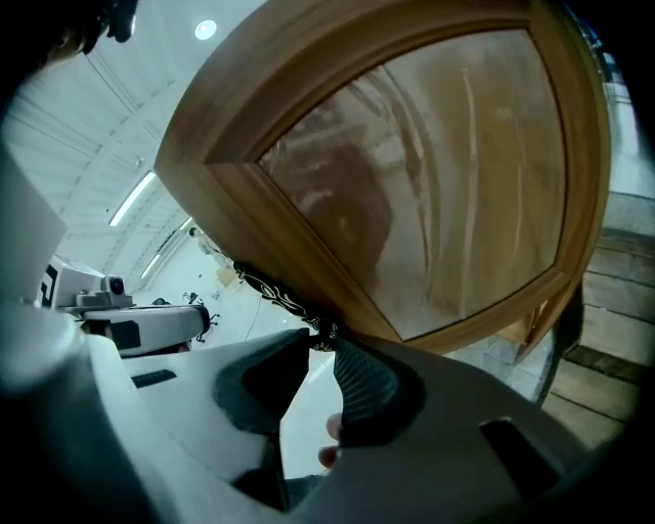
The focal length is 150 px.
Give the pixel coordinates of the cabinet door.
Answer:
[441, 173]

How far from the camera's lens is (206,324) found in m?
0.099
